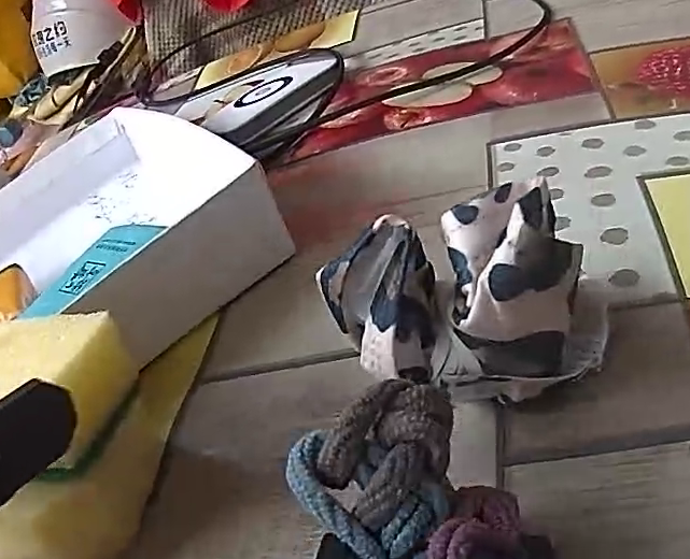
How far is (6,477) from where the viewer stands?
0.12 metres

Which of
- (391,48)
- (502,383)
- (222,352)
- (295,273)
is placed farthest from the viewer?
(391,48)

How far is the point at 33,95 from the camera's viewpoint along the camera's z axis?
0.89 meters

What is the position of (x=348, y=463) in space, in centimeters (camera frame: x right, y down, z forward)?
(0.0, 3.2, 11.4)

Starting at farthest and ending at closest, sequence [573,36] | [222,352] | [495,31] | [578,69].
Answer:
[495,31]
[573,36]
[578,69]
[222,352]

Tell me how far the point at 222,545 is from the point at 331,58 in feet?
1.23

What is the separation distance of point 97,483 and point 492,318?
0.364ft

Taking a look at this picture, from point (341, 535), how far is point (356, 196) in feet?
0.65

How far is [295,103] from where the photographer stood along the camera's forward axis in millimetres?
396

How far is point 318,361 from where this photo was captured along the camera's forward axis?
20.7 centimetres

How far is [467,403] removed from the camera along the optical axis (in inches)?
6.69

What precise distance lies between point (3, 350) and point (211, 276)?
0.09 meters

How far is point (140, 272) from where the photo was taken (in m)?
0.23

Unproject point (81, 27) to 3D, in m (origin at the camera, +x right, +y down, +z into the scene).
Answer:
(-0.366, -0.353, 0.819)

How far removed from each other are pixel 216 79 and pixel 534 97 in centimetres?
33.5

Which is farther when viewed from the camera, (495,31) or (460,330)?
(495,31)

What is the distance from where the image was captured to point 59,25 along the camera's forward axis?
82.1 centimetres

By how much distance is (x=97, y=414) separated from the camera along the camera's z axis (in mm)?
164

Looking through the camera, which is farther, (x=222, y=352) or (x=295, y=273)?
(x=295, y=273)

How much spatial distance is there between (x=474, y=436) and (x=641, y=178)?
125 mm

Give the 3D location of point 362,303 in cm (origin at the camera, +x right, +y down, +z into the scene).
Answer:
(0.4, 0.5, 15.0)

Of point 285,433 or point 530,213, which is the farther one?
point 285,433

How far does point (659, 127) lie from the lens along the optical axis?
0.814 ft
